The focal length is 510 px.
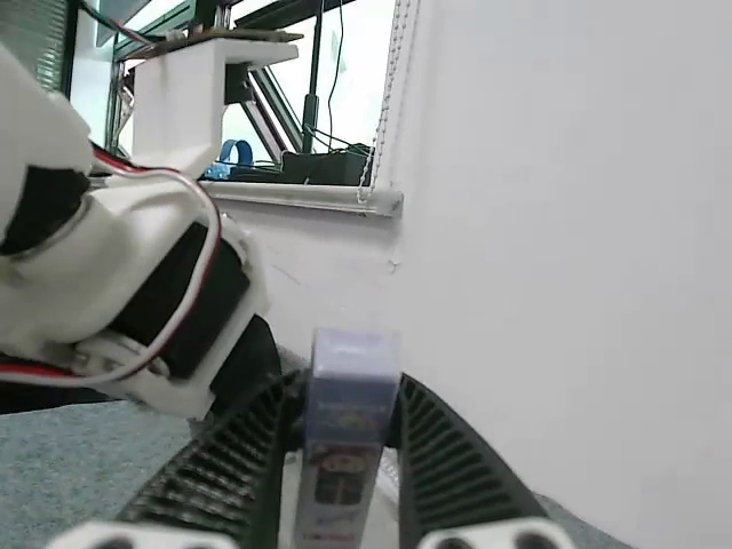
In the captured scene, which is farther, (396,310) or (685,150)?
(396,310)

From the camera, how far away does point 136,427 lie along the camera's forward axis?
0.495 metres

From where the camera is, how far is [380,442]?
0.118 metres

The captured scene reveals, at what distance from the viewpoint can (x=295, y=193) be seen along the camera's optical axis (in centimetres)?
71.6

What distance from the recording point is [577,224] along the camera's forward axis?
47.3 cm

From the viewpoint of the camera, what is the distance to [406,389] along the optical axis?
0.390 ft

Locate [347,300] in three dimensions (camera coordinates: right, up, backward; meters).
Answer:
(-0.040, -0.033, -0.689)

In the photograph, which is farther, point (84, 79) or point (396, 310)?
point (84, 79)

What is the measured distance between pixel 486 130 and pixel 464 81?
0.067 m

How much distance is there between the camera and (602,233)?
1.497 ft

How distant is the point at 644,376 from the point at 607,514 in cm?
12.4

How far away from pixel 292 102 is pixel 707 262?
0.889 metres

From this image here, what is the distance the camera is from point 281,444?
0.103 metres

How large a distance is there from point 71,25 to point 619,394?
7.180 ft

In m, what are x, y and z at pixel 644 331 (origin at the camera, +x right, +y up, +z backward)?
(0.223, -0.046, -0.431)

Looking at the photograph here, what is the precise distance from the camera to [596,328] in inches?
18.04

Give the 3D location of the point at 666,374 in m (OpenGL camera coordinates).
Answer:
(0.234, -0.080, -0.418)

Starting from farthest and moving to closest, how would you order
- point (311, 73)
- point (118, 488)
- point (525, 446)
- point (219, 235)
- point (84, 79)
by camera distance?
point (84, 79) → point (311, 73) → point (525, 446) → point (118, 488) → point (219, 235)

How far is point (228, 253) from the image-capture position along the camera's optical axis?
13.1 centimetres

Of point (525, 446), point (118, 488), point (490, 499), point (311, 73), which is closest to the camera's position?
point (490, 499)

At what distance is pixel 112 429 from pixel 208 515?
47.5 centimetres

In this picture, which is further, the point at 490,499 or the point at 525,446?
the point at 525,446

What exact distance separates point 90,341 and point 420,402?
7.5 centimetres
